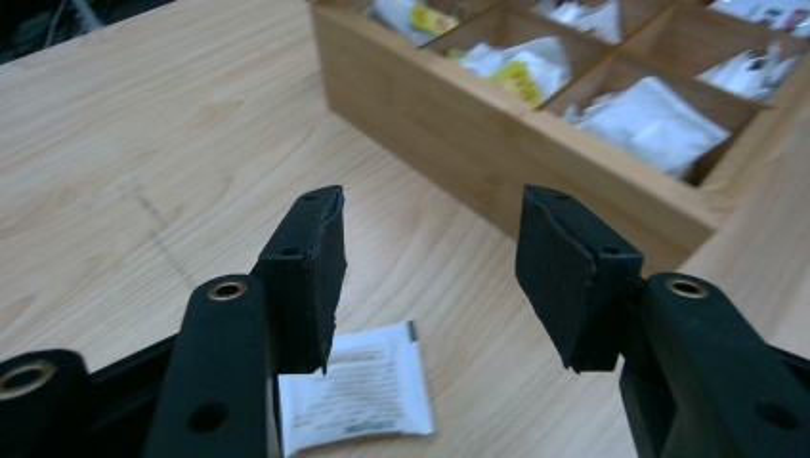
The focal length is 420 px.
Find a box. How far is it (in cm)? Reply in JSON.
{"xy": [488, 144], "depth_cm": 19.7}
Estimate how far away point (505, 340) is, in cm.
19.3
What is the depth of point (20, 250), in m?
0.229
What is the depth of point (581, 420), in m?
0.173
